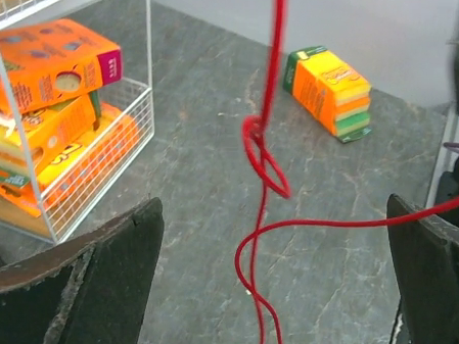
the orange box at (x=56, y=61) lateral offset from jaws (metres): 0.222 to the left
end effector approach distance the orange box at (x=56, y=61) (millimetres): 253
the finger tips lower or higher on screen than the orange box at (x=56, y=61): lower
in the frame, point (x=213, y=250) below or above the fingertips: below
